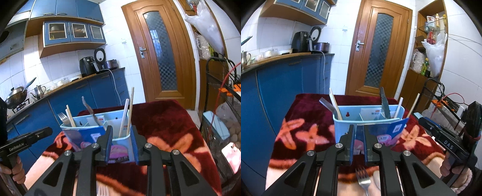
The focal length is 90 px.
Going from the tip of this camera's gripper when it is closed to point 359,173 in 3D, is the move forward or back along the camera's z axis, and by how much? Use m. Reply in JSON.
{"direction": "forward", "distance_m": 0.036}

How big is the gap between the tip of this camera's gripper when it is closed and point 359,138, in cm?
6.3

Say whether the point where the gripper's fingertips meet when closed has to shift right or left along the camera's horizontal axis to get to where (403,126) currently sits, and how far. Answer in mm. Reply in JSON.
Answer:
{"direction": "right", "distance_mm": 108}

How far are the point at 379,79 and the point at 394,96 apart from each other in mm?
423

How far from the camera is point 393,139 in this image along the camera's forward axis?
0.215m

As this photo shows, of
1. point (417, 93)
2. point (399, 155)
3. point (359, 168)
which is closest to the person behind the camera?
point (399, 155)

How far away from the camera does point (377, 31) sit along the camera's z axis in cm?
107.5

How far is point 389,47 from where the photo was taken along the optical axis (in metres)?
1.182

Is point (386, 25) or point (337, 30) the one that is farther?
point (337, 30)

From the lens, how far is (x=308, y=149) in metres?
0.213

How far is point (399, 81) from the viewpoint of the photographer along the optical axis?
1.436 meters

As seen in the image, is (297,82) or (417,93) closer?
(297,82)

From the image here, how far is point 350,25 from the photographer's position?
1.058 metres

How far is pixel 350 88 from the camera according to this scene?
60.95 inches

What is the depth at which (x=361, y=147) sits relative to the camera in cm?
20.1

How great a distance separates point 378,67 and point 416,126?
3.958 ft

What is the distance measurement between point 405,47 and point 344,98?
1346 mm

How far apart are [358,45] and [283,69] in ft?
3.599

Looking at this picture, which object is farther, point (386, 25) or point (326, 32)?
point (326, 32)

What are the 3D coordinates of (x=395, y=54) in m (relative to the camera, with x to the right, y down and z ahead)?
(0.555, -0.754, 1.227)

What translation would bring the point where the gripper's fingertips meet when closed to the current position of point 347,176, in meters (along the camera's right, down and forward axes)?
(-0.026, 0.128, 0.029)

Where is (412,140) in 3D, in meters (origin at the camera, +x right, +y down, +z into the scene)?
(0.199, 0.141, 0.294)

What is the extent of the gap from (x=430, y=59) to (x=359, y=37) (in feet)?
3.427

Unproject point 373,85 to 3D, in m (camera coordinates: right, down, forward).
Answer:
(0.227, -0.285, 1.521)

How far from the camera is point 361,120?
238 mm

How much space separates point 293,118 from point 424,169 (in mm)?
366

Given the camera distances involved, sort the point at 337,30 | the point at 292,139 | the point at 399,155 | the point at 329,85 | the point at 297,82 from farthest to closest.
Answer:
the point at 329,85, the point at 337,30, the point at 297,82, the point at 292,139, the point at 399,155
